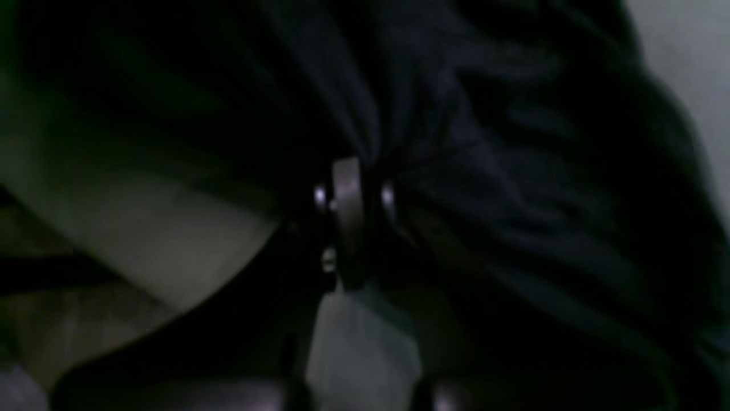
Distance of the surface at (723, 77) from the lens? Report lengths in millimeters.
126 mm.

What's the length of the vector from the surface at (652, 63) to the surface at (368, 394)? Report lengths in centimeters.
19 cm.

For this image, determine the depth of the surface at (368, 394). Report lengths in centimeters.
15 cm.

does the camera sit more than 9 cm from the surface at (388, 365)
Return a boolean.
True

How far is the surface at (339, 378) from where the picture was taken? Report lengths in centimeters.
15 cm.

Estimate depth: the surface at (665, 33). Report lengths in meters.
0.13 m.

